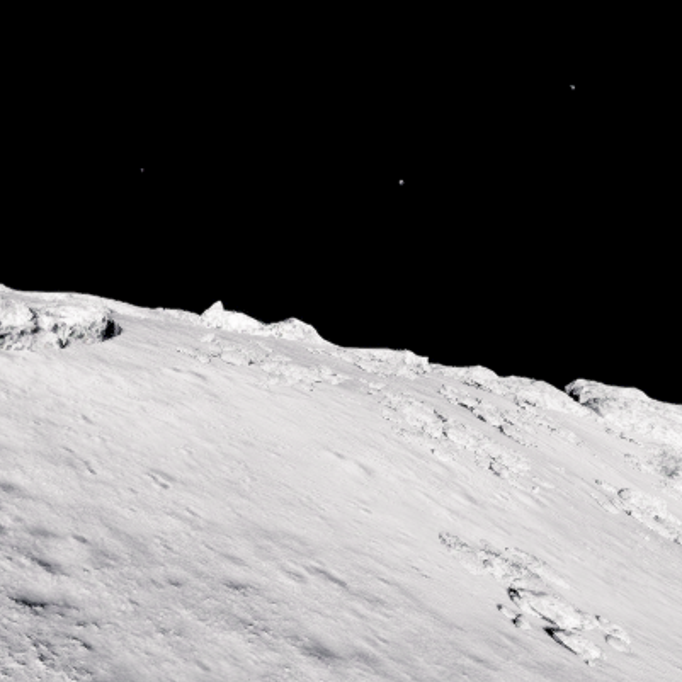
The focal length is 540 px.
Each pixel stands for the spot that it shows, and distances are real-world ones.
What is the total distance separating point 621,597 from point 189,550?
50.8ft

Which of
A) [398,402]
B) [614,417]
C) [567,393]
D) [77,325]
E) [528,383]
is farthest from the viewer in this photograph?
[567,393]

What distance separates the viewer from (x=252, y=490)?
15.9 m

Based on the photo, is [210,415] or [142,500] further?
[210,415]

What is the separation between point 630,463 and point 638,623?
114 ft

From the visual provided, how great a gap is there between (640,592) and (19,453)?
21163 millimetres

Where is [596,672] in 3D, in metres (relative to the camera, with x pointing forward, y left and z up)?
(13.57, -6.06, -8.08)

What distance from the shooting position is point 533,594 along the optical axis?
1571 centimetres

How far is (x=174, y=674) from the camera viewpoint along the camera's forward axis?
759cm

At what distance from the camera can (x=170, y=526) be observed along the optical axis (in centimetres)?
1212

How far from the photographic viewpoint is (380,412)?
28715 millimetres

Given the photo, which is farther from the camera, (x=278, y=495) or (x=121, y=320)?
(x=121, y=320)

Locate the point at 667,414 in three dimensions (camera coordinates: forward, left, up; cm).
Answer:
(7452, -4067, -977)

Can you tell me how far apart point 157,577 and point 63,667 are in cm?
314

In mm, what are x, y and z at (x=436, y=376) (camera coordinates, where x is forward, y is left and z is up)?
(47985, -7828, -3323)

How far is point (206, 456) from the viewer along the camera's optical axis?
17.0 metres

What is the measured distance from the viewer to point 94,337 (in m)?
24.3

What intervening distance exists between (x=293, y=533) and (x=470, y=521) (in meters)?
8.53

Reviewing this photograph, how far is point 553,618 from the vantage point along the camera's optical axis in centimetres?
1508

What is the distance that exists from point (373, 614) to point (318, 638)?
2.13 metres

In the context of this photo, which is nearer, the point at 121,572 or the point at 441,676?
the point at 121,572

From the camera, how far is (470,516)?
20766 mm

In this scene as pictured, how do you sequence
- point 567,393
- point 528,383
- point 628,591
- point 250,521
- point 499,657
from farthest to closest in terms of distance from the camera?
point 567,393 → point 528,383 → point 628,591 → point 250,521 → point 499,657
